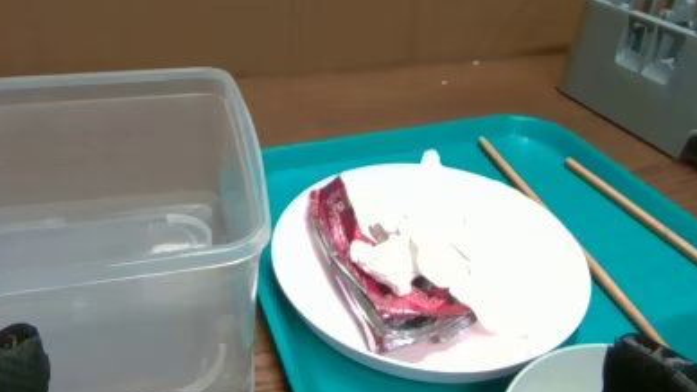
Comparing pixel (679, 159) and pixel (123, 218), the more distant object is pixel (679, 159).
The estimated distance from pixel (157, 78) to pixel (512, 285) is 25 centimeters.
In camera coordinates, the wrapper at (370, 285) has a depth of 32 centimeters.
